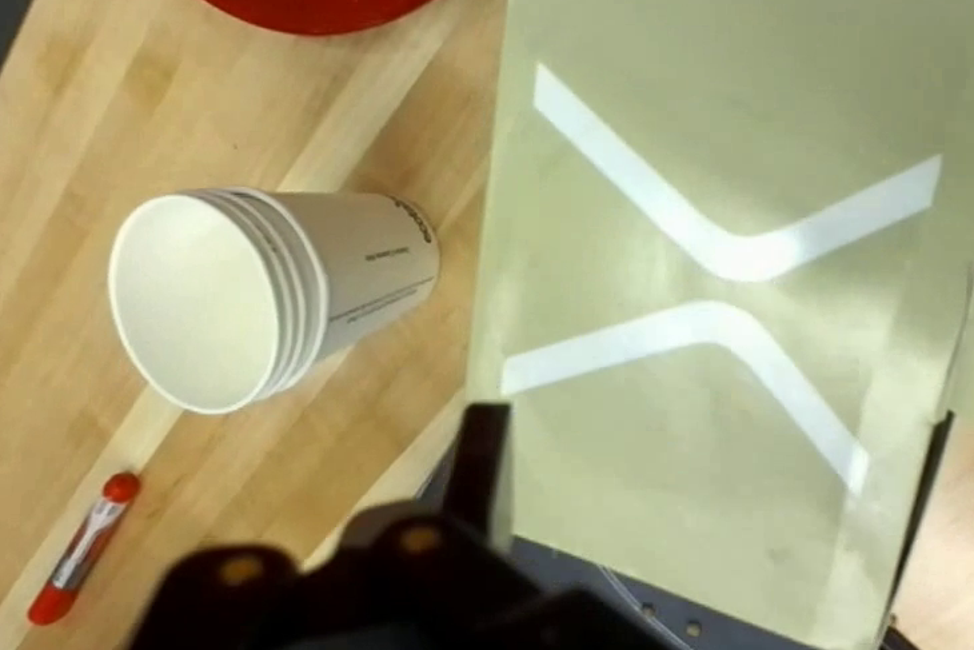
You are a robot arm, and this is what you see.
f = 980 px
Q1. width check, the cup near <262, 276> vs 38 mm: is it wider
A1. yep

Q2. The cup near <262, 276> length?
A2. The actual length of the cup near <262, 276> is close to 121 mm.

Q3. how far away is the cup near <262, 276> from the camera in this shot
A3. The estimated depth of the cup near <262, 276> from the camera is 332 mm.

